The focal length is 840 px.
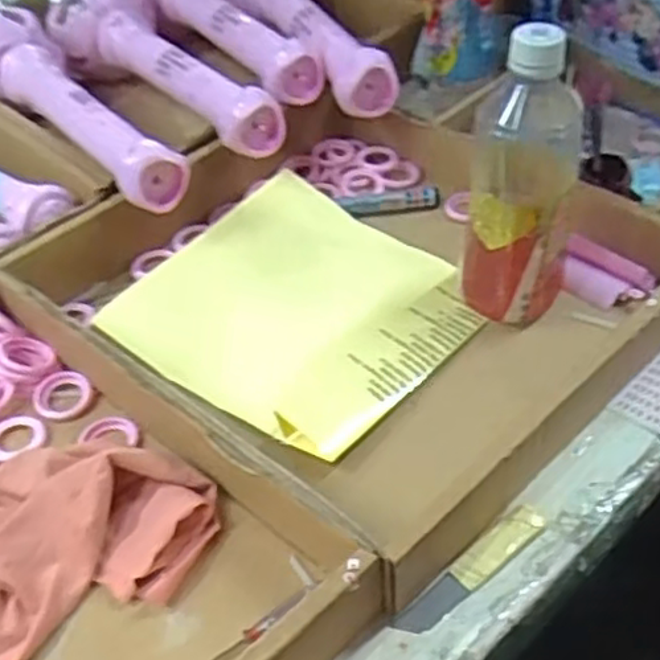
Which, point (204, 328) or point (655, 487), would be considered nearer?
point (655, 487)

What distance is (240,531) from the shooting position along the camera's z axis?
48.1 cm

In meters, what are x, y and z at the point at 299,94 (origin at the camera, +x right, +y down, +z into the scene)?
(-0.022, -0.186, 0.725)

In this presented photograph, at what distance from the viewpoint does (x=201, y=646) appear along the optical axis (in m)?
0.427

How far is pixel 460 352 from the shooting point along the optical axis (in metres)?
0.564

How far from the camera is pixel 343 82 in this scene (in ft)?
2.300

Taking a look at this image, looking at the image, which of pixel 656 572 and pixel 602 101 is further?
pixel 656 572

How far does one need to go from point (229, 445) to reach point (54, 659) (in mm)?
145

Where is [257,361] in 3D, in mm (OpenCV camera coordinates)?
(-49, 24, 587)

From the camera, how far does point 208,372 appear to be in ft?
1.918

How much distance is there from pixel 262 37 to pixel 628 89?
327 mm

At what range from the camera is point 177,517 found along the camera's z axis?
0.474 meters

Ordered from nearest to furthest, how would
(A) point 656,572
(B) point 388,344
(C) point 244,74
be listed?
1. (B) point 388,344
2. (C) point 244,74
3. (A) point 656,572

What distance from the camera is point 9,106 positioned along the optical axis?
0.774 meters

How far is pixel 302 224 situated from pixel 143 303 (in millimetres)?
138

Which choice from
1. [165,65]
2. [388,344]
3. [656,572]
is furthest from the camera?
[656,572]

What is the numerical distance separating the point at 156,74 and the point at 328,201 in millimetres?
194

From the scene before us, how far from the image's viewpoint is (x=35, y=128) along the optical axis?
735mm

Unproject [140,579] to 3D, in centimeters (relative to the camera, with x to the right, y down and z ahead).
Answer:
(-10.4, 13.8, 45.4)

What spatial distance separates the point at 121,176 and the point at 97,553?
0.925 ft

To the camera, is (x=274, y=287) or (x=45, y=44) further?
(x=45, y=44)

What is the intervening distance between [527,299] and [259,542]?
250 millimetres

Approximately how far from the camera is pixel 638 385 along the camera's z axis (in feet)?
1.806
